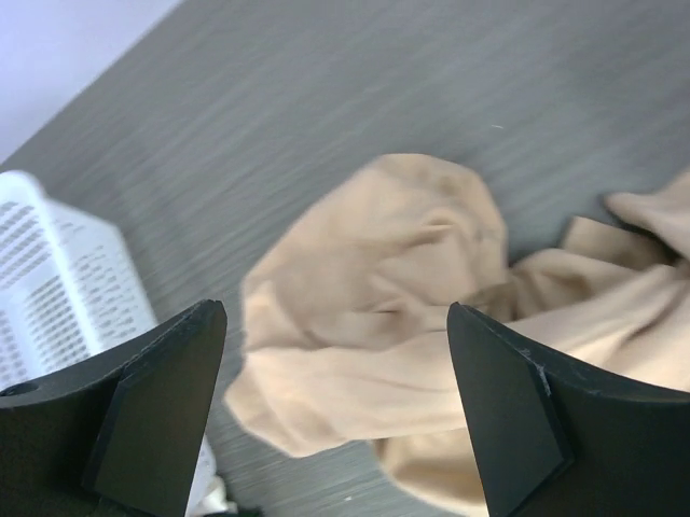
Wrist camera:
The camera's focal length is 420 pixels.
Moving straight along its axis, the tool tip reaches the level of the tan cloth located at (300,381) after 4.2 cm.
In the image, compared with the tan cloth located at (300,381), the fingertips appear higher.
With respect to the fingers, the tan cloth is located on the left.
